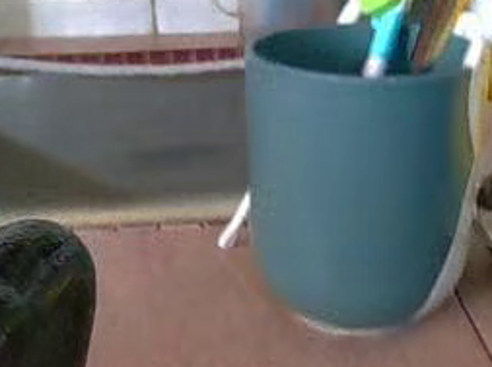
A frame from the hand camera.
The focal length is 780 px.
(1) If the blue cup located at (358,175) were pushed a little toward the right edge of the frame, would it get farther from the centre?
Solution: Yes.
(2) Where, right or left, would the blue cup located at (358,175) be in a left-right mirrored copy of the picture?
Solution: Left.
